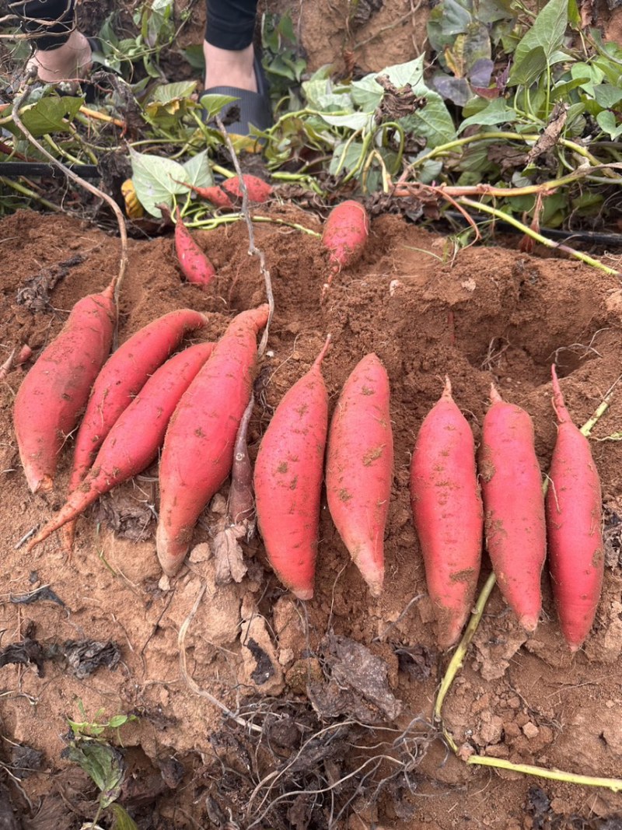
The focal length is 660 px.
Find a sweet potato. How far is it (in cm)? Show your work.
Location: (573, 527)
Endpoints: (553, 365), (578, 646)
Size in the image = sqrt((578 - 553)^2 + (646 - 365)^2) = 282 px
True size: about 19.2 cm
Depth = focal length * true size / size in the image = 660 * 19.2 / 282 = 44.9 cm
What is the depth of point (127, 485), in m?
0.492
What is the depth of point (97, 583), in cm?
47.4
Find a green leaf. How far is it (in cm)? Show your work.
Location: (156, 180)
Endpoints: (131, 148), (170, 207)
Size in the image = sqrt((170 - 131)^2 + (207 - 148)^2) = 71 px
True size: about 7.1 cm
Depth = focal length * true size / size in the image = 660 * 7.1 / 71 = 66.0 cm
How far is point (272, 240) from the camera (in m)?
0.586
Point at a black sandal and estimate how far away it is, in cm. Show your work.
Location: (247, 103)
Endpoints: (240, 134), (256, 52)
Size in the image = sqrt((256 - 240)^2 + (134 - 52)^2) = 84 px
True size: about 10.3 cm
Depth = focal length * true size / size in the image = 660 * 10.3 / 84 = 80.9 cm
